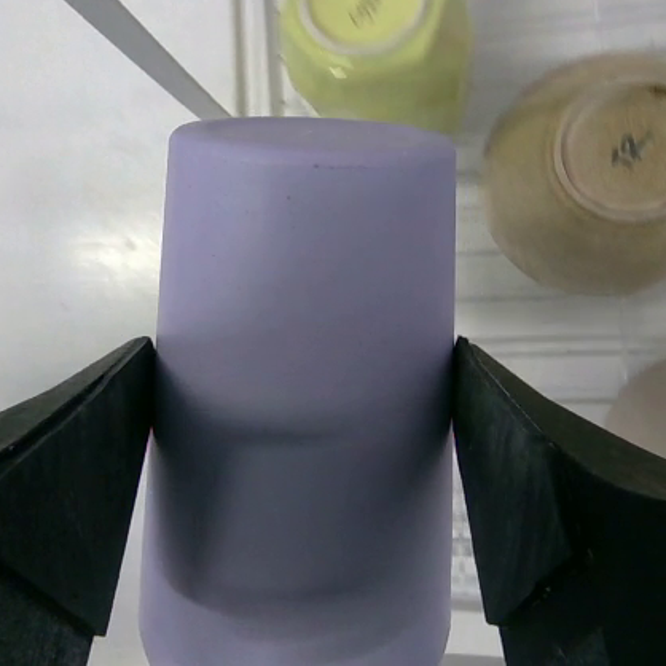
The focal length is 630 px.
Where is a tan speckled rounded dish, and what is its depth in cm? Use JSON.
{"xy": [615, 163], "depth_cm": 25.0}
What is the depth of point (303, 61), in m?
0.24
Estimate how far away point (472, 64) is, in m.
0.37
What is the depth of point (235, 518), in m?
0.12
